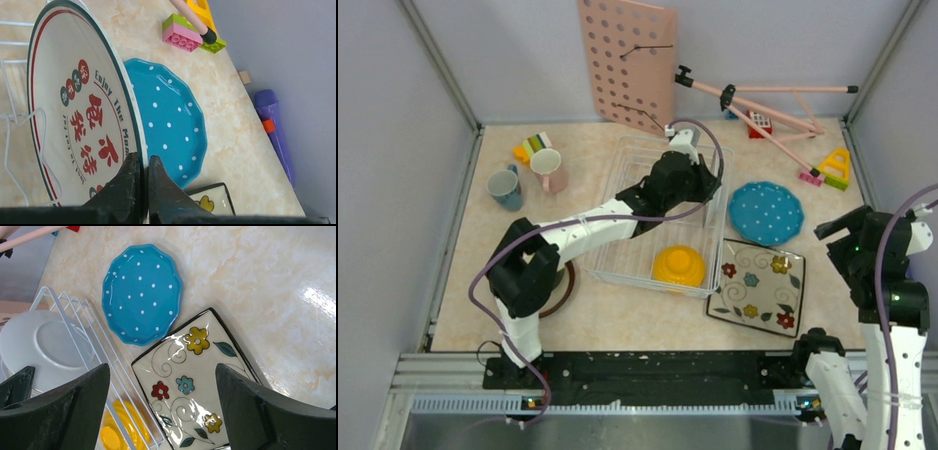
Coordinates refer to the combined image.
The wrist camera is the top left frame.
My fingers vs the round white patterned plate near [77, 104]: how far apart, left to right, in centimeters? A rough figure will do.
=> 5 left
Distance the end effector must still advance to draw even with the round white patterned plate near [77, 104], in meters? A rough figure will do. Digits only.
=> 0.06
